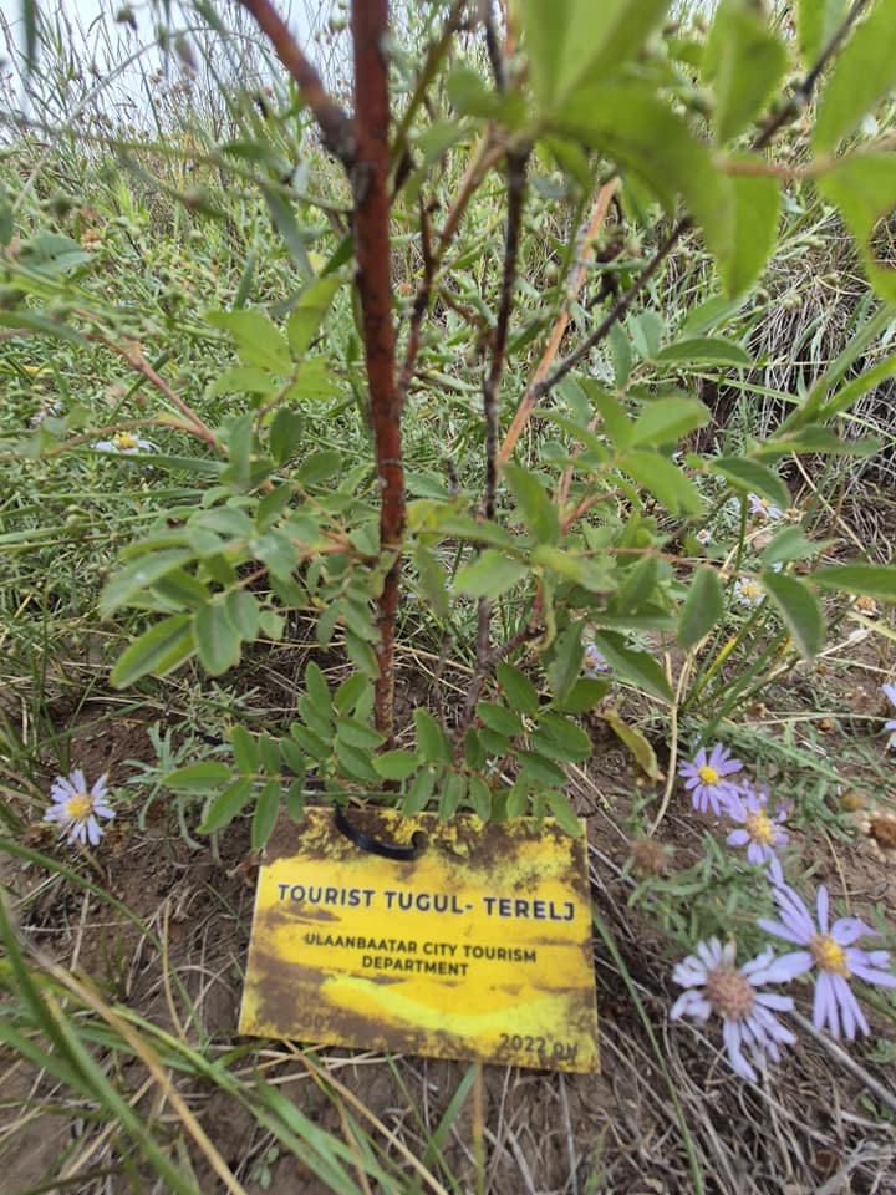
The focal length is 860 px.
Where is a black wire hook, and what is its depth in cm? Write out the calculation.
Pixel: (377, 843)
Edge pixels: (334, 824), (422, 853)
Size in the image = √((422 - 334)² + (853 - 824)²) = 93 px
Physical size ≈ 2.8 cm
Distance = focal length · physical size / size in the image = 860 · 2.8 / 93 = 25.9 cm
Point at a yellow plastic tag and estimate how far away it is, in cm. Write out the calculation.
Pixel: (426, 941)
Edge pixels: (254, 924), (590, 956)
Size in the image = √((590 - 254)² + (956 - 924)²) = 338 px
Physical size ≈ 9.7 cm
Distance = focal length · physical size / size in the image = 860 · 9.7 / 338 = 24.7 cm
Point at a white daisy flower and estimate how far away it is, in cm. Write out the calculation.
Pixel: (79, 807)
Edge pixels: (69, 776), (92, 845)
Size in the image = √((92 - 69)² + (845 - 776)²) = 73 px
Physical size ≈ 2.4 cm
Distance = focal length · physical size / size in the image = 860 · 2.4 / 73 = 28.3 cm
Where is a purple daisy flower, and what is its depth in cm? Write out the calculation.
Pixel: (736, 1002)
Edge pixels: (697, 944), (778, 1058)
Size in the image = √((778 - 697)² + (1058 - 944)²) = 140 px
Physical size ≈ 3.6 cm
Distance = focal length · physical size / size in the image = 860 · 3.6 / 140 = 22.1 cm
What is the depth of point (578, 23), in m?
0.107
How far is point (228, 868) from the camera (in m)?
0.285
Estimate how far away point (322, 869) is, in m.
0.260
